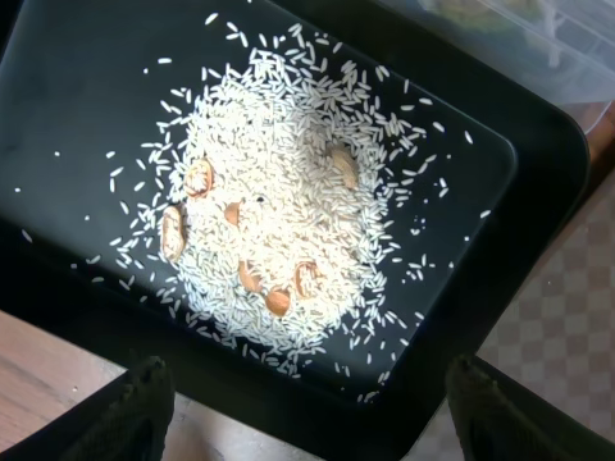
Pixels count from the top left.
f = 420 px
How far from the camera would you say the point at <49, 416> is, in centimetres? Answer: 24.0 cm
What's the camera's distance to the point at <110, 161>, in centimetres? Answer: 20.7 cm
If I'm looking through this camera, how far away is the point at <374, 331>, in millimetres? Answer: 227 mm
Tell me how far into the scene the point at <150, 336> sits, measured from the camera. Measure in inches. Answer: 8.4 in
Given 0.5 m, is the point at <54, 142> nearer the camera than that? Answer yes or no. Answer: yes
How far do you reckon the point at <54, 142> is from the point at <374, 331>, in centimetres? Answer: 19.1 cm
